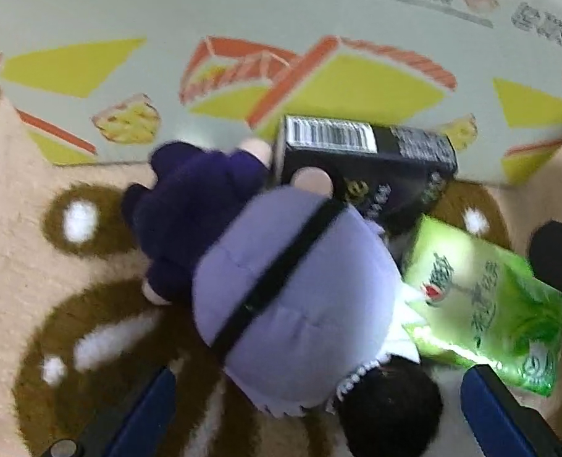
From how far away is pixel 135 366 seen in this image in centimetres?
13.2

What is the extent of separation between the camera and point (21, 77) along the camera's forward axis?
0.10 metres

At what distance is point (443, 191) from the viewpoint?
0.14 m

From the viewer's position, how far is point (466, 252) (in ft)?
0.44

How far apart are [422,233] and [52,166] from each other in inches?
6.64

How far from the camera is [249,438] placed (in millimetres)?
129

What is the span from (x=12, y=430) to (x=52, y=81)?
0.14 m

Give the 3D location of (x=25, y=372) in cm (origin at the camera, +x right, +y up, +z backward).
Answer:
(-10.9, -5.6, -12.5)

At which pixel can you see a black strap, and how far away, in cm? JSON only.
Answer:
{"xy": [276, 279], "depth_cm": 10.2}

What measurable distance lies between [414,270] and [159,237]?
0.291 ft

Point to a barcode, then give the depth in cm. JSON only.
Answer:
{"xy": [331, 135], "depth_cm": 12.6}

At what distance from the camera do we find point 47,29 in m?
0.09

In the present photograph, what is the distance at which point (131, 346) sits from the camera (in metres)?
0.14

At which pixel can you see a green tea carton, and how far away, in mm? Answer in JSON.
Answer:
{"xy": [486, 306], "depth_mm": 122}

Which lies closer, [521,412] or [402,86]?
[521,412]

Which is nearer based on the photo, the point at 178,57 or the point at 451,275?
the point at 178,57

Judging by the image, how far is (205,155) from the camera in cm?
12.5

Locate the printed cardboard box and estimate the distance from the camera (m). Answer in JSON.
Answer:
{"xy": [264, 47], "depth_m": 0.106}

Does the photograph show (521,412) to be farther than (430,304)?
No

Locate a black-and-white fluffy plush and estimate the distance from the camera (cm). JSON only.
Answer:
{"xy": [393, 423], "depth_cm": 9.8}

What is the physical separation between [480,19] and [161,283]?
0.436 feet

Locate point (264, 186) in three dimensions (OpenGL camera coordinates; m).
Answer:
(-0.006, 0.014, -0.130)
